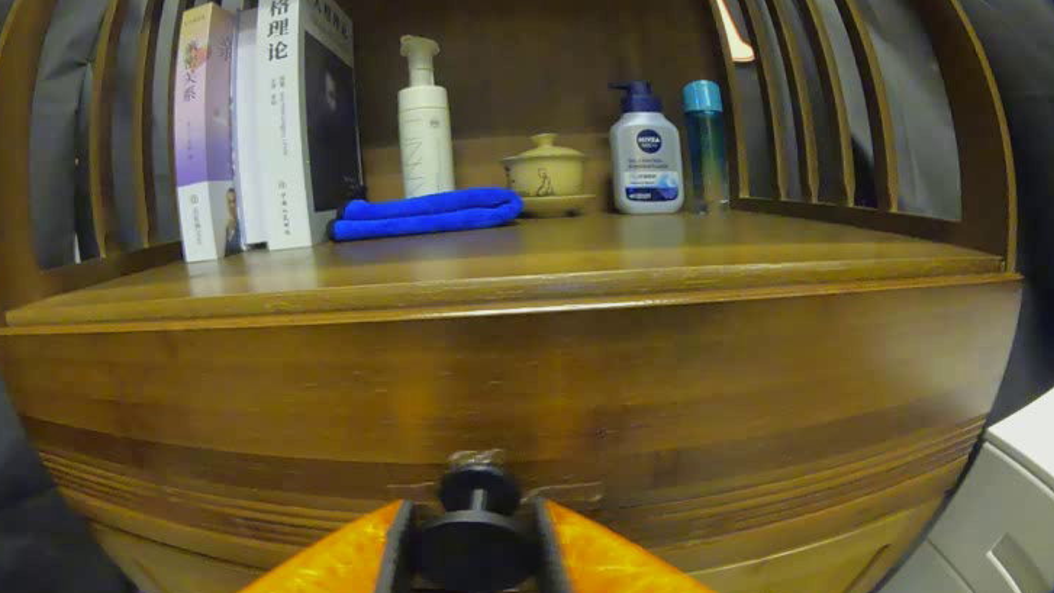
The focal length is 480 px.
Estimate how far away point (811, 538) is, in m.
0.138
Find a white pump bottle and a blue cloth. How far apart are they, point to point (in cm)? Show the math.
White pump bottle: pixel (419, 99), depth: about 35.2 cm
Blue cloth: pixel (477, 208), depth: about 32.7 cm
Gap across the image: about 12.8 cm
Depth gap = 35.2 - 32.7 = 2.5 cm
Total distance = sqrt(gap across the image^2 + depth gap^2) = sqrt(12.8^2 + 2.5^2) = 13.0 cm
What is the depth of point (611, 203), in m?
0.448
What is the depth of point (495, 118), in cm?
44.9
